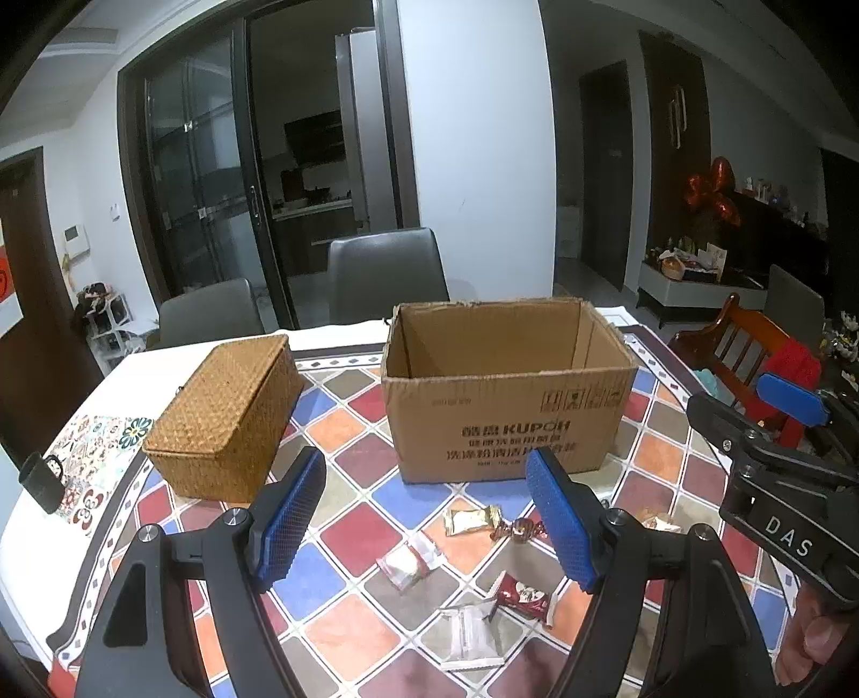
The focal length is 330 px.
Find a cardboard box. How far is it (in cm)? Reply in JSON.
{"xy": [481, 384], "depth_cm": 26.3}
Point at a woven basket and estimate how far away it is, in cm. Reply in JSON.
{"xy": [213, 442], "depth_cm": 30.0}
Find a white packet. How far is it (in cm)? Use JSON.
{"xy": [475, 648], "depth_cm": 18.6}
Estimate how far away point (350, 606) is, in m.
0.239
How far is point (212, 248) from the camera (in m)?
1.394
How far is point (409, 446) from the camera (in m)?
0.313
